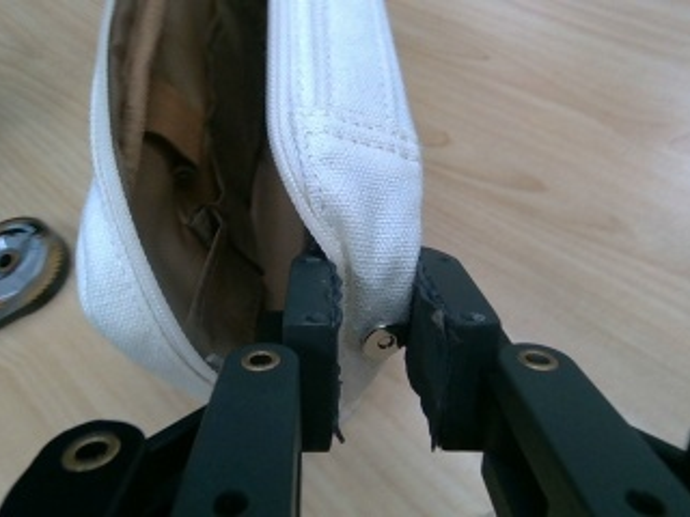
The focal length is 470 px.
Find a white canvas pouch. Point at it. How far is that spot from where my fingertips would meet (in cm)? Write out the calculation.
Where the fingertips would meet: pixel (370, 285), depth: about 11.2 cm
White canvas pouch: pixel (285, 91), depth: about 8.6 cm
Ahead = object depth - fingertip depth = 8.6 - 11.2 = -2.6 cm
Right of the fingertips: about -1.8 cm
Down from the fingertips: about -3.7 cm
Distance = sqrt(ahead^2 + right^2 + down^2) = sqrt((-2.6)^2 + (-1.8)^2 + (-3.7)^2) = 4.9 cm
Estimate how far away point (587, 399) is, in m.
0.063
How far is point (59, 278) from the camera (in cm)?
21.7
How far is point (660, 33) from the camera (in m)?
0.247
